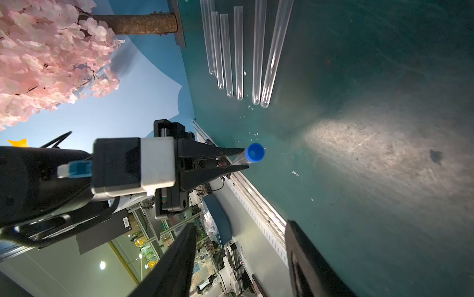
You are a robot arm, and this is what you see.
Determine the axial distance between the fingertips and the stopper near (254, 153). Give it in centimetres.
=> approximately 9.1cm
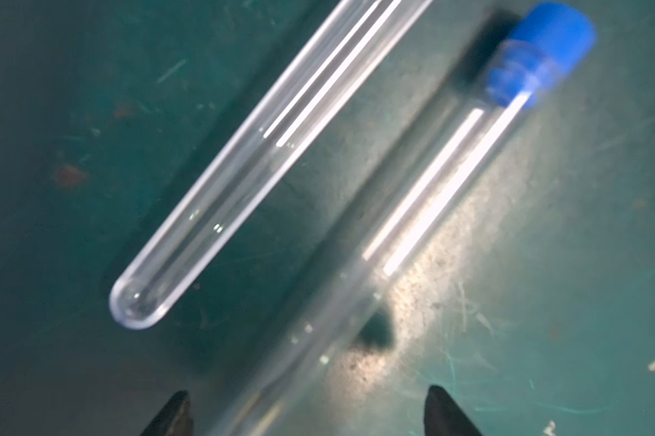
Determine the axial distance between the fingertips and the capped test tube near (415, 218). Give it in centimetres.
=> approximately 2.3cm
